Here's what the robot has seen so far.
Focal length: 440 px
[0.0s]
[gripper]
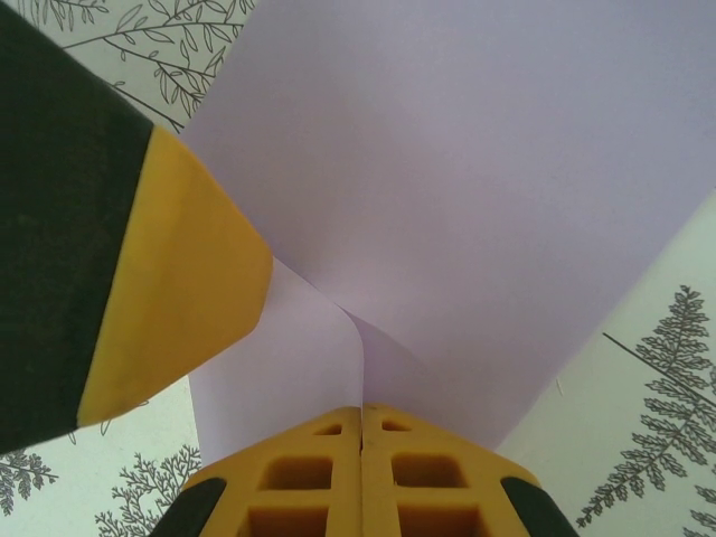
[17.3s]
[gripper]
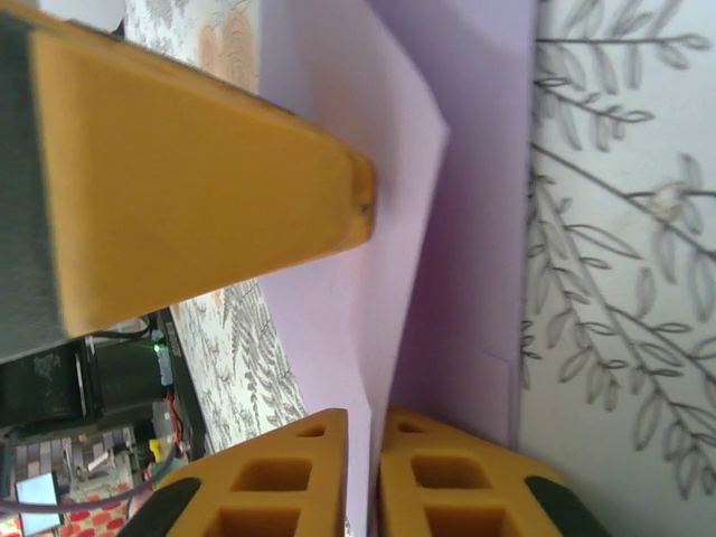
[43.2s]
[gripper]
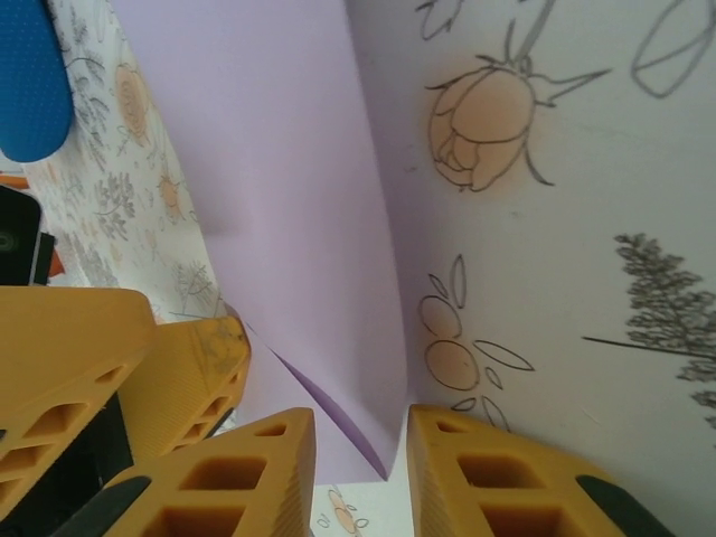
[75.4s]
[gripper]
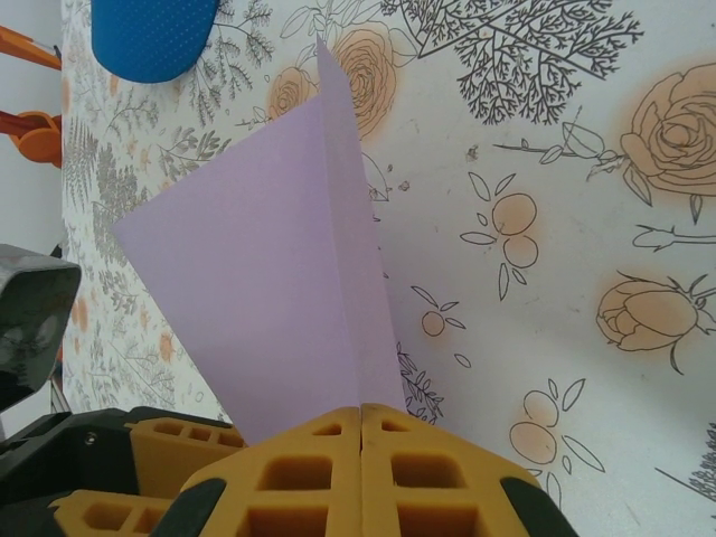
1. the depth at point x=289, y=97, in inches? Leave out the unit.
7.4
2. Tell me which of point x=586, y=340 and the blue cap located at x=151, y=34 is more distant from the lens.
blue cap located at x=151, y=34
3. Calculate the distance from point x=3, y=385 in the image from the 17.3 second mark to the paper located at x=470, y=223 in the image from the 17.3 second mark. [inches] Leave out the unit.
15.5
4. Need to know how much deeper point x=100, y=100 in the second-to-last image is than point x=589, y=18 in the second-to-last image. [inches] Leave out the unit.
5.8
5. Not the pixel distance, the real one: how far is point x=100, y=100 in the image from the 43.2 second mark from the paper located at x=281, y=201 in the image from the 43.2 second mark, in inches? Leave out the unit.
5.7
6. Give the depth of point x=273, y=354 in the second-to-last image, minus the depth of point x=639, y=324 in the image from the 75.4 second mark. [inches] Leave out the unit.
1.6
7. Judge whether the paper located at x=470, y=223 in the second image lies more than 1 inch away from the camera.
yes
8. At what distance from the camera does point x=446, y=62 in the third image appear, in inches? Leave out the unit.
2.6
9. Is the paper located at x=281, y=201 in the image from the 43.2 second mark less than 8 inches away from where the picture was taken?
yes
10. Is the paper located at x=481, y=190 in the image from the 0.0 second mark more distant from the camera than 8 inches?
no
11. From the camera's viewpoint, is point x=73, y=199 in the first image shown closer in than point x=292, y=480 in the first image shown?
yes
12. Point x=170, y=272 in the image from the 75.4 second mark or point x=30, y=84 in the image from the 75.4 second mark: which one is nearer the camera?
point x=170, y=272 in the image from the 75.4 second mark
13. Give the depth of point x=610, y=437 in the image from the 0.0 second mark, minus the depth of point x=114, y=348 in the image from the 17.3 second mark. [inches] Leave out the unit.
-11.8
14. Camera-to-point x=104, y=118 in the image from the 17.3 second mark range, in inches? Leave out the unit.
1.9
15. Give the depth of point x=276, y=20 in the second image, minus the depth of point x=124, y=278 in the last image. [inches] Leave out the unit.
-9.3
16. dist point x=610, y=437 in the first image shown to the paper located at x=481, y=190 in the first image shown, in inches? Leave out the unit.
2.1
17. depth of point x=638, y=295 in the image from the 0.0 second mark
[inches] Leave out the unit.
3.2
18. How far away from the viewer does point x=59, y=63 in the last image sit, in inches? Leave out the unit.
21.1
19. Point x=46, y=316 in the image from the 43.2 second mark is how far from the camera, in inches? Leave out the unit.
3.9
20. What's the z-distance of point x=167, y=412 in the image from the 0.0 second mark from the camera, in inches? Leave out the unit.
4.3
